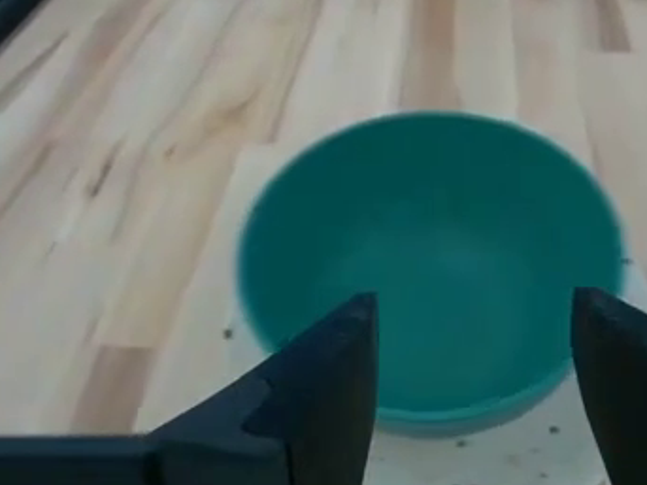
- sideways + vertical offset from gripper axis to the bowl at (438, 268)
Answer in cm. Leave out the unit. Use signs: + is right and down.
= 0.1, 7.5
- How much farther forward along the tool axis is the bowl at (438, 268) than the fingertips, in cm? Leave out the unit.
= 17.8
